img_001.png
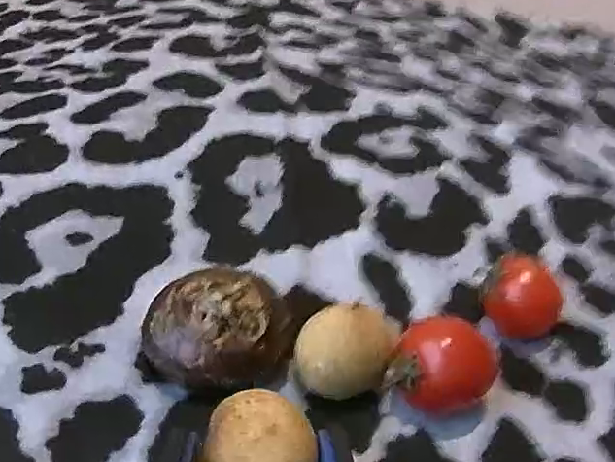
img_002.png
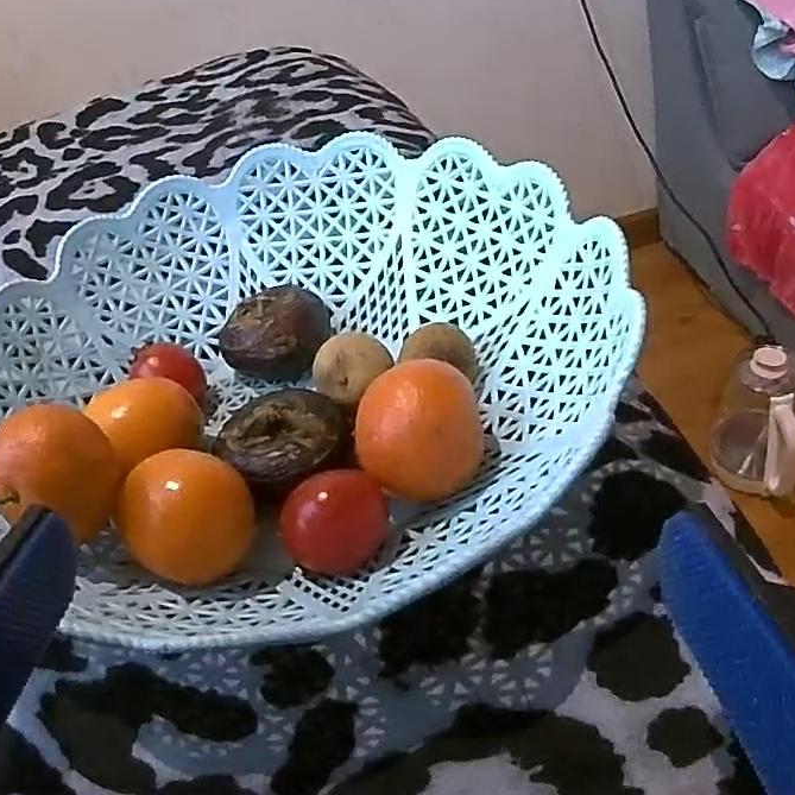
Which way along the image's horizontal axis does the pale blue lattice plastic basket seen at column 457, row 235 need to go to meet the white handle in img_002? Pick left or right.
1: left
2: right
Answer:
2: right
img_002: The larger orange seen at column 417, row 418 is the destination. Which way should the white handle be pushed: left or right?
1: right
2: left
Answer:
2: left
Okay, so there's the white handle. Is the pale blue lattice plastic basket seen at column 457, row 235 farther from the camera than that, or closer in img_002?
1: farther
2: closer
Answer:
2: closer
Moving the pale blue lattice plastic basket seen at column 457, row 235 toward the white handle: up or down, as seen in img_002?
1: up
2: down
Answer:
2: down
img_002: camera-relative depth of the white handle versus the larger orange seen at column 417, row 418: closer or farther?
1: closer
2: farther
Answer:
2: farther
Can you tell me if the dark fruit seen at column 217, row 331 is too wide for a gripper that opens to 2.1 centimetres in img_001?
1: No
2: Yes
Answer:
2: Yes
